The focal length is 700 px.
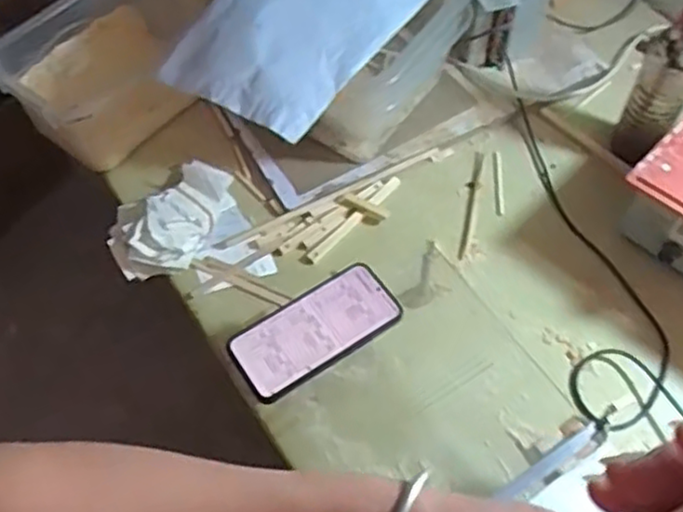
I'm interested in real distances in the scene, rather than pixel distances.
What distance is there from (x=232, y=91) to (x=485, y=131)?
13.82 inches

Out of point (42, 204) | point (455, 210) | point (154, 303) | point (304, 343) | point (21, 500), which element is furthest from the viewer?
point (42, 204)

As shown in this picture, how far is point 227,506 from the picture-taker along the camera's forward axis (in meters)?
0.364

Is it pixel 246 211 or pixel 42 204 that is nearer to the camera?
pixel 246 211

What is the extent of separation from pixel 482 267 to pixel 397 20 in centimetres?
30.5

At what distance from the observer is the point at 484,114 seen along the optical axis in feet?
3.019

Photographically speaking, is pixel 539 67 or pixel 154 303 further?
pixel 154 303

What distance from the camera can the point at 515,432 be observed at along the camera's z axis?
2.424 feet

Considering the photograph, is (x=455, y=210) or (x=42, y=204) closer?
(x=455, y=210)

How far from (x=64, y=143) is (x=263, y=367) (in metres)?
0.468

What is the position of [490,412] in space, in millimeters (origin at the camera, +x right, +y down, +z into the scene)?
(161, 169, 749)

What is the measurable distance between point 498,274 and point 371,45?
0.307m

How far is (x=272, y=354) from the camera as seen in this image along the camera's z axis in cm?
67.5

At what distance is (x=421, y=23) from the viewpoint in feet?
2.563

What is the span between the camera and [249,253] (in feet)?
2.845

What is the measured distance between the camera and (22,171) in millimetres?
1879

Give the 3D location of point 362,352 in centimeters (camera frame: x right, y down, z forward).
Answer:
(2.4, 10.9, 79.0)

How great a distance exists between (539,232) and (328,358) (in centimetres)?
33.8

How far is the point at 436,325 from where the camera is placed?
0.797 meters

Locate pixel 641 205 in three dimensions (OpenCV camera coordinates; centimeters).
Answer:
(33.7, -5.7, 78.3)

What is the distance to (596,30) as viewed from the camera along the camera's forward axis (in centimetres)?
100.5

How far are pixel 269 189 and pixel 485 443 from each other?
0.414m

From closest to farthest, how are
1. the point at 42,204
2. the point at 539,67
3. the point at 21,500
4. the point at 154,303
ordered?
the point at 21,500
the point at 539,67
the point at 154,303
the point at 42,204
